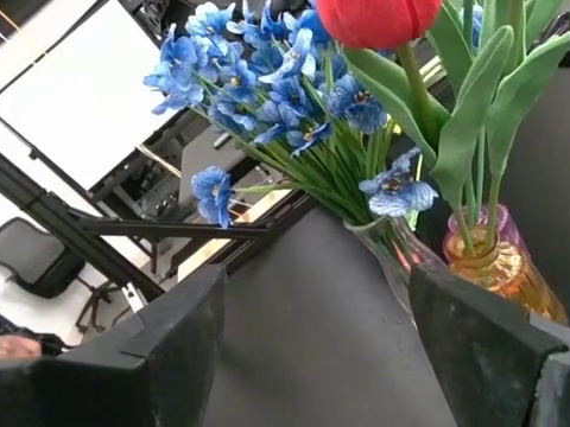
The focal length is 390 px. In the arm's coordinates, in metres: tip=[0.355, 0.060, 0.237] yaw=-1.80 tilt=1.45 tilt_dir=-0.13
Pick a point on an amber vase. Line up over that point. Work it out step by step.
Amber vase: pixel (500, 268)
Where the gripper would land: below the picture
Error right in the picture ≈ 0.051 m
Error up in the picture ≈ 0.121 m
Picture right, in the arm's axes = (cos(yaw), sin(yaw)) = (cos(-1.80), sin(-1.80)) = (-0.227, -0.974)
Picture up, in the arm's axes = (-sin(yaw), cos(yaw)) = (0.974, -0.227)
Move = error right × picture right + error up × picture up = 0.051 × (-0.227, -0.974) + 0.121 × (0.974, -0.227) = (0.106, -0.077) m
New position = tip + move = (0.355, 0.060) + (0.106, -0.077) = (0.461, -0.017) m
Length of the move = √(0.106² + (-0.077)²) = 0.131 m
Lined up to begin with (within 0.02 m)? 0.131 ≥ 0.02, so no
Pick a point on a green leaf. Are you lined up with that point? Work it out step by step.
Green leaf: pixel (444, 34)
Where the gripper would land: below the picture
Error right in the picture ≈ 0.088 m
Error up in the picture ≈ 0.134 m
Picture right, in the arm's axes = (cos(yaw), sin(yaw)) = (cos(-1.80), sin(-1.80)) = (-0.227, -0.974)
Picture up, in the arm's axes = (-sin(yaw), cos(yaw)) = (0.974, -0.227)
Move = error right × picture right + error up × picture up = 0.088 × (-0.227, -0.974) + 0.134 × (0.974, -0.227) = (0.111, -0.116) m
New position = tip + move = (0.355, 0.060) + (0.111, -0.116) = (0.466, -0.056) m
Length of the move = √(0.111² + (-0.116)²) = 0.161 m
Lined up (within 0.02 m)? 0.161 ≥ 0.02, so no
